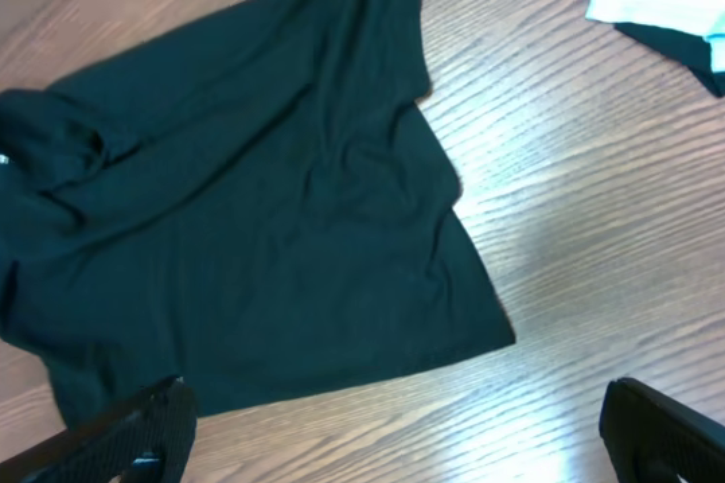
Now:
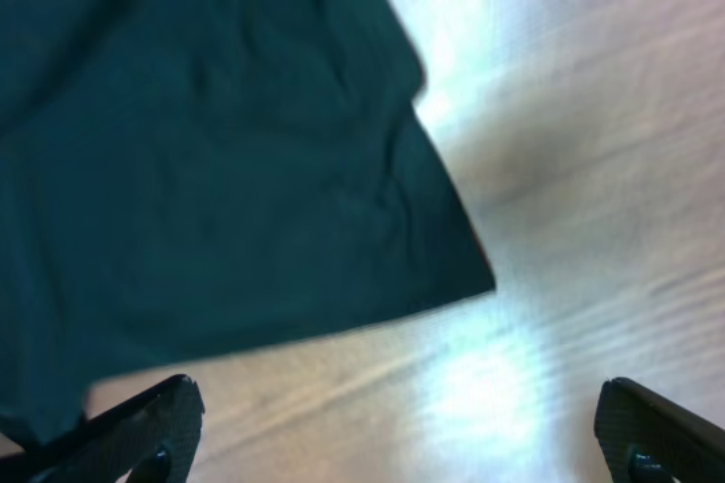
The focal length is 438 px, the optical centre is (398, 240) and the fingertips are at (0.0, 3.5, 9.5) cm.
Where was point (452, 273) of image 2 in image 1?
[481, 326]
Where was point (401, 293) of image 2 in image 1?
[442, 343]
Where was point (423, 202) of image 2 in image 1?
[459, 274]
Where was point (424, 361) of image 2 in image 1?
[459, 403]
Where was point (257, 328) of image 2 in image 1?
[328, 374]
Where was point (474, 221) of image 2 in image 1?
[497, 288]
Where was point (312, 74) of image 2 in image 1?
[385, 185]
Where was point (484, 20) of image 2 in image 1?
[501, 153]
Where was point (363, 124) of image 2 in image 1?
[419, 219]
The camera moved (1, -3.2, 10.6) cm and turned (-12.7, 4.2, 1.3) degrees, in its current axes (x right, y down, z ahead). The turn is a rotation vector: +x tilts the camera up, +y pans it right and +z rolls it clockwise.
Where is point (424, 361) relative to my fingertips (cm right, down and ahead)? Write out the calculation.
Same point in image 1: (459, 403)
Lens distortion: small
With the camera's turn undone = (459, 403) rotated by (12.7, -4.2, -1.3) degrees = (426, 298)
Parallax in y = 298 − 361 = -63 px
Pixels from centre = 298 − 240 = 58 px
Depth = (focal length × move down − pixels from centre × move ahead) / parallax = (438 × (-3.2) − 58 × 10.6) / (-63) = (-1401.6 − 614.8) / (-63) = -2016.4 / (-63) = 32.0 cm
Right of the camera = (x − centre x) × depth / focal length = (424 − 398) × 32.0 / 438 = 1.9 cm
Down from the camera = (y − centre y) × depth / focal length = (361 − 240) × 32.0 / 438 = 8.8 cm
From the fingertips = (right, down, depth) − fingertips = (1.9, 8.8, 32.0) − (0.0, 3.5, 9.5) = (1.9, 5.3, 22.5) cm
Would closing now pinch that exact spot? no
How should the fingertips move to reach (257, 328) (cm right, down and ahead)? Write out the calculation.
Same point in image 1: (328, 374)
Lens distortion: small
With the camera's turn undone = (328, 374) rotated by (12.7, -4.2, -1.3) degrees = (300, 276)
Parallax in y = 276 − 328 = -52 px
Pixels from centre = 276 − 240 = 36 px
Depth = (focal length × move down − pixels from centre × move ahead) / parallax = (438 × (-3.2) − 36 × 10.6) / (-52) = (-1401.6 − 381.6) / (-52) = -1783.2 / (-52) = 34.3 cm
Right of the camera = (x − centre x) × depth / focal length = (257 − 398) × 34.3 / 438 = -11.0 cm
Down from the camera = (y − centre y) × depth / focal length = (328 − 240) × 34.3 / 438 = 6.9 cm
From the fingertips = (right, down, depth) − fingertips = (-11.0, 6.9, 34.3) − (0.0, 3.5, 9.5) = (-11.0, 3.4, 24.8) cm
Would closing now pinch that exact spot? no
